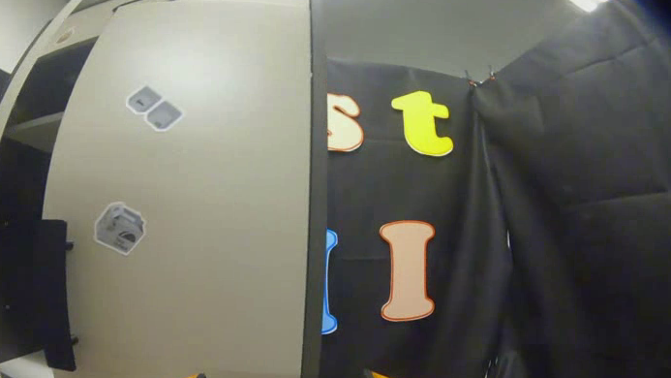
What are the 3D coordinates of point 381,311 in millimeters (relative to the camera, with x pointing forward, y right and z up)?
(760, 134, -362)

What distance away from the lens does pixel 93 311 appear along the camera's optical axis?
0.166m

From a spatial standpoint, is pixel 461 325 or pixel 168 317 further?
pixel 461 325

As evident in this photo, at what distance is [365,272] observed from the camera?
30.67 inches

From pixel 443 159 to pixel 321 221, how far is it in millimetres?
819

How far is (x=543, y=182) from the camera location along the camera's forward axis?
715mm

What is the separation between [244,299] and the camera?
212mm

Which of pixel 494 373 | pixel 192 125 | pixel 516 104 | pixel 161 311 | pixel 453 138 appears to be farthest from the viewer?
pixel 453 138

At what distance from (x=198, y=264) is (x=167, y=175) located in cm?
8.3

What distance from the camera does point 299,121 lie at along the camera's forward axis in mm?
268

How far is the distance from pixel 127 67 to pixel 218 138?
0.428ft

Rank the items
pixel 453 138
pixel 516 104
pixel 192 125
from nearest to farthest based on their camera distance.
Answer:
pixel 192 125, pixel 516 104, pixel 453 138

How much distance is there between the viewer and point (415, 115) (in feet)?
3.320

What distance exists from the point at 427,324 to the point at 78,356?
850mm

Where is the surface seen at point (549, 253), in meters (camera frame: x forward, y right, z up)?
(0.664, 0.578, -0.149)

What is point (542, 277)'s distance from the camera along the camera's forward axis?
670 mm

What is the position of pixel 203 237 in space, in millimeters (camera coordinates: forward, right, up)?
(214, -99, -40)

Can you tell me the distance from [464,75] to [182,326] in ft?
4.509

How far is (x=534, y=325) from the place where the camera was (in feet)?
2.135

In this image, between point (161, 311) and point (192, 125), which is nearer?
point (161, 311)

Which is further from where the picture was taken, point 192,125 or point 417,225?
point 417,225

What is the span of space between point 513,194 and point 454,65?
2.303ft

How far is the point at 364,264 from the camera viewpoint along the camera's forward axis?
786 mm
